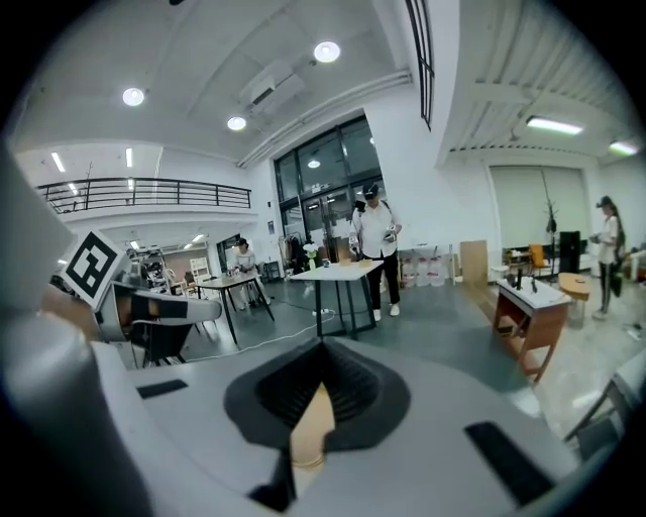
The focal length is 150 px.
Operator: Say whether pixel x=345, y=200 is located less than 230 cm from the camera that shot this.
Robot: no
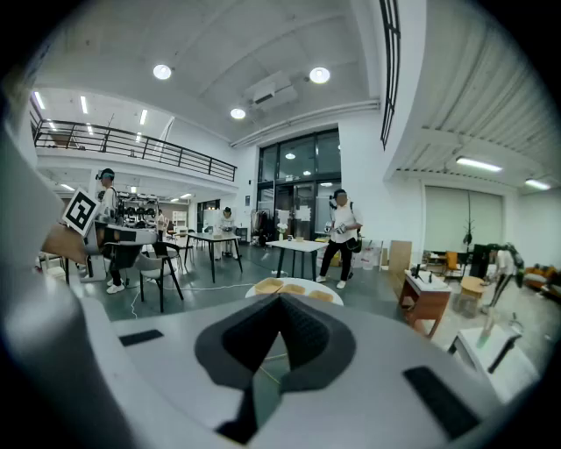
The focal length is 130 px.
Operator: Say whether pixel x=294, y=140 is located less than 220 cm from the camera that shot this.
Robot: no
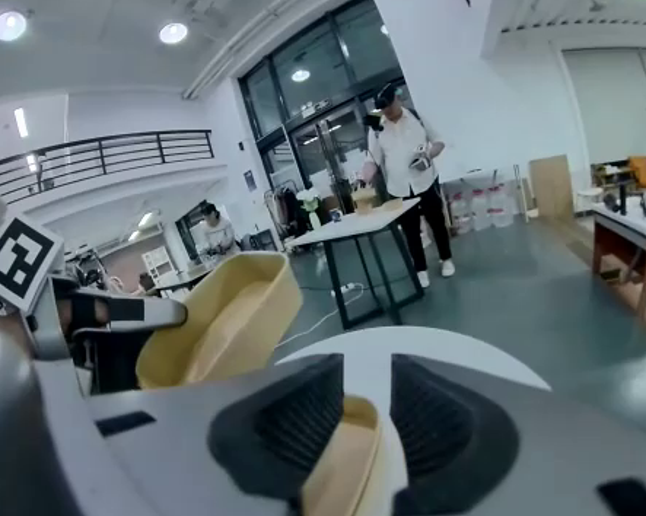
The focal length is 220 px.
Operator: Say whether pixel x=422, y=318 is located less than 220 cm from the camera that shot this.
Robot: yes
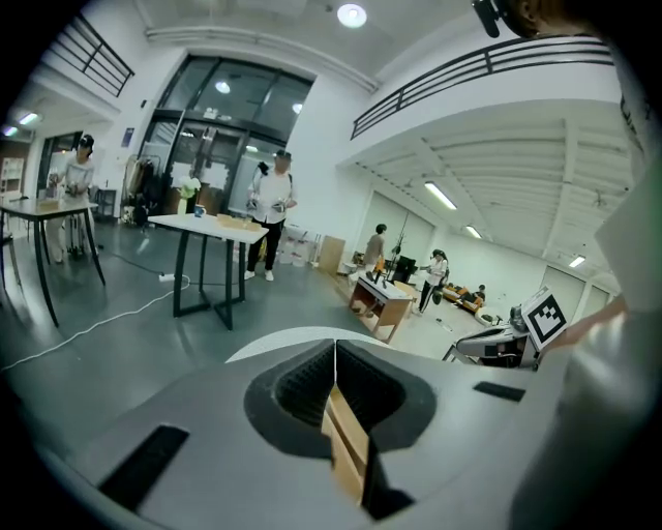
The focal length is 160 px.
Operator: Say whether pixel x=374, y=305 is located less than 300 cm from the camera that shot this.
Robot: yes
